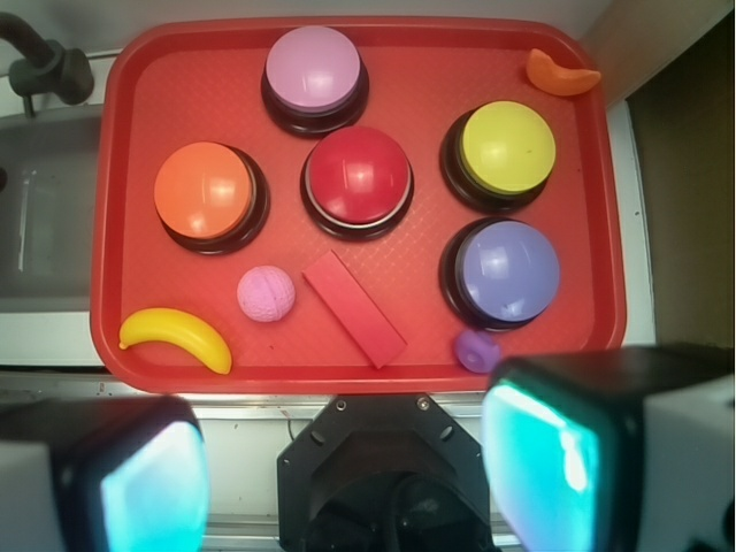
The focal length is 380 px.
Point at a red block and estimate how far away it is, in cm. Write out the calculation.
Position in the image: (353, 308)
Edges: (315, 261), (393, 359)
Size in the image = √((393 - 315)² + (359 - 261)²) = 125 px
Physical size ≈ 9.3 cm
Distance = focal length · physical size / size in the image = 380 · 9.3 / 125 = 28.3 cm
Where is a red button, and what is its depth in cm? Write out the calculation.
Position in the image: (358, 179)
Edges: (303, 181), (412, 181)
Size in the image = 412 - 303 = 109 px
Physical size ≈ 8.0 cm
Distance = focal length · physical size / size in the image = 380 · 8.0 / 109 = 27.9 cm
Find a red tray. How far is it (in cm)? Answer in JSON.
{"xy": [128, 138], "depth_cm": 30.5}
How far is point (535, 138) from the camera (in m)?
0.268
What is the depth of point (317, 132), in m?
0.297
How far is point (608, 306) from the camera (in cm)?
29.0
